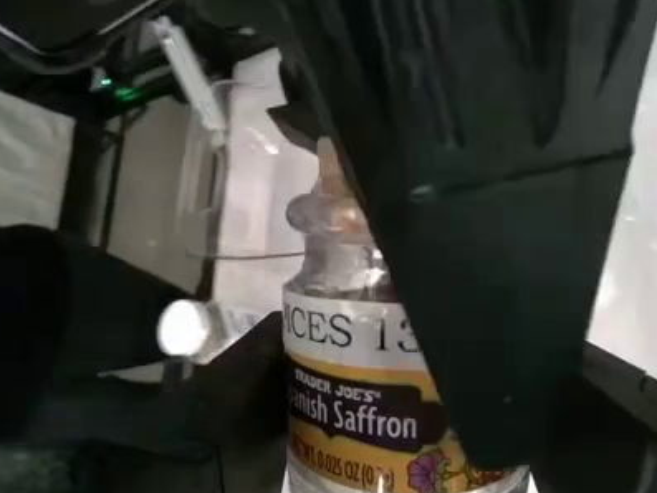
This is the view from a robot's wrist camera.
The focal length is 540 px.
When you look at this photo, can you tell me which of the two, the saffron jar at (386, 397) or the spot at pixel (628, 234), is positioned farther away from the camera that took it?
The spot at pixel (628, 234)
